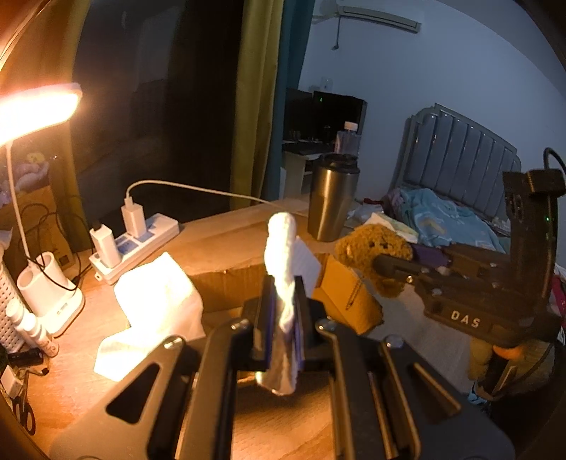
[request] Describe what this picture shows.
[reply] Black robot arms work over a wooden desk with an open cardboard box, white cloth-like items, a metal tumbler, a power strip and a lit lamp, with a bed in the background.
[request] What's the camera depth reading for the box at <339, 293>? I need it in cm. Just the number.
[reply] 28.7
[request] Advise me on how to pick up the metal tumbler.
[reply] Grip its sides firmly and keep it upright.
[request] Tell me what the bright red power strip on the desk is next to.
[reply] The power strip is white, not red; it's by the lamp.
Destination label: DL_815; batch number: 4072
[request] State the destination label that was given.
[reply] The destination label is DL_815.
